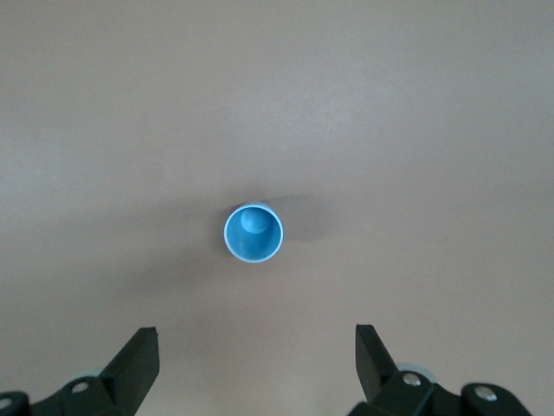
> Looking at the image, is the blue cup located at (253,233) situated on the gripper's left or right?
In this image, the blue cup located at (253,233) sits on the gripper's left.
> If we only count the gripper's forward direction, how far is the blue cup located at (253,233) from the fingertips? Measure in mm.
The forward distance from the fingertips along the tool axis to the blue cup located at (253,233) is 385 millimeters.
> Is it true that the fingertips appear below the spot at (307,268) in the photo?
Yes.
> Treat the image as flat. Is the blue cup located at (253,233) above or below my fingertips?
The blue cup located at (253,233) appears above the fingertips in the image.
